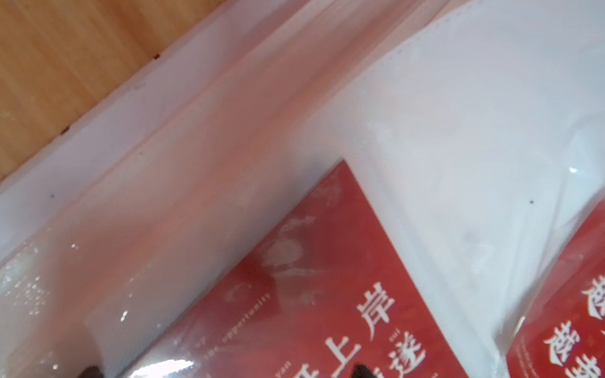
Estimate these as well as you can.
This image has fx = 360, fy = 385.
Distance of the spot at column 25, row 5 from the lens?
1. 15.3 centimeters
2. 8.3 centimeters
2.
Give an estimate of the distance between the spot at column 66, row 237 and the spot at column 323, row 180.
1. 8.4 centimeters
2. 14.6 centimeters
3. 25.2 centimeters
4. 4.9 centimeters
1.
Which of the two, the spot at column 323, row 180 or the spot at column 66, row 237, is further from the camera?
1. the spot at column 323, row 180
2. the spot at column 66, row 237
1.
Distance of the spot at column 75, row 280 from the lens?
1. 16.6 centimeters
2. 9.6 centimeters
2.
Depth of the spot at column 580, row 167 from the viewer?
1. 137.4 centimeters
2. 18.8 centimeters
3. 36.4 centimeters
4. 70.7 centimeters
2.
